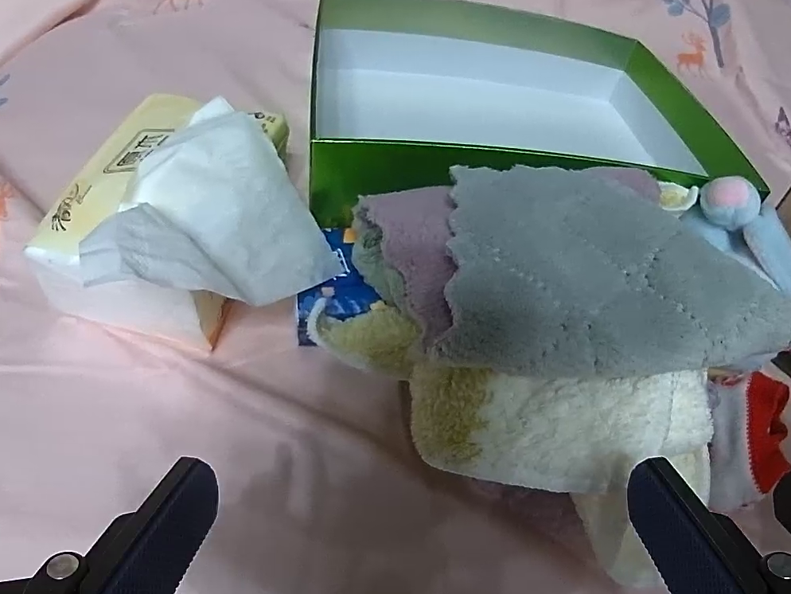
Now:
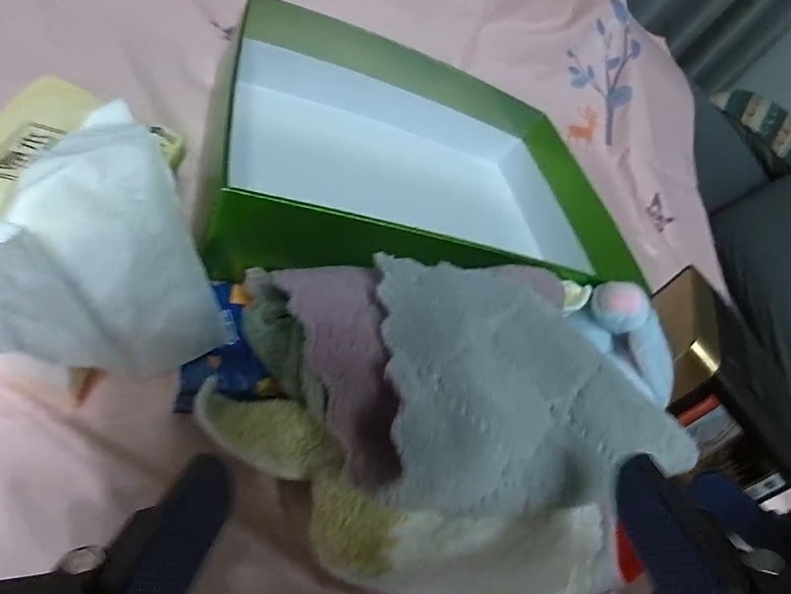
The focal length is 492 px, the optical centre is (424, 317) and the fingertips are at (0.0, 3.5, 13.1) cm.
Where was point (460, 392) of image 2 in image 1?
[519, 259]
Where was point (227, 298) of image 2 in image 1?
[339, 240]
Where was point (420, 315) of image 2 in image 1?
[488, 205]
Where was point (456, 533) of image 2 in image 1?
[539, 406]
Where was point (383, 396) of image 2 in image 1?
[448, 271]
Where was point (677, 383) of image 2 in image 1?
out of view
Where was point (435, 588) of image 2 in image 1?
[526, 470]
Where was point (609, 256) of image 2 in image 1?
[723, 163]
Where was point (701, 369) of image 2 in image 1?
out of view
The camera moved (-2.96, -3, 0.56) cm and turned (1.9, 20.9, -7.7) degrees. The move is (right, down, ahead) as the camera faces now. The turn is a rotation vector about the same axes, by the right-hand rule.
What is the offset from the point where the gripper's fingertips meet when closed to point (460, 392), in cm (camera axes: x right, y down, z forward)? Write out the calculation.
Match in image 1: (519, 259)
Lens distortion: small
Corrected for the turn = (519, 259) rotated by (-1.9, -20.9, 7.7) degrees = (344, 277)
Disparity in x = 344 - 460 = -116 px
Pixels from centre = 344 - 424 = -80 px
Depth = (focal length * move right - pixels from centre * move ahead) / disparity = (492 * (-2.96) - (-80) * 0.56) / (-116) = (-1456.32 - (-44.8)) / (-116) = -1411.52 / (-116) = 12.2 cm
Right of the camera = (x - centre x) * depth / focal length = (460 - 424) * 12.2 / 492 = 0.9 cm
Down from the camera = (y - centre y) * depth / focal length = (392 - 317) * 12.2 / 492 = 1.9 cm
From the fingertips = (right, down, depth) - fingertips = (0.9, 1.9, 12.2) - (0.0, 3.5, 13.1) = (0.9, -1.6, -0.9) cm
Between the fingers? maybe
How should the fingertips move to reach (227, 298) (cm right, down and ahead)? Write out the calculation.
Match in image 1: (339, 240)
Lens distortion: too large to triangulate
Depth by eye ≈ 18.5 cm
Right of the camera ≈ -7.9 cm
Down from the camera ≈ -0.8 cm
From the fingertips = (right, down, depth) - fingertips = (-7.9, -0.8, 18.5) - (0.0, 3.5, 13.1) = (-7.9, -4.3, 5.4) cm
Between the fingers? no
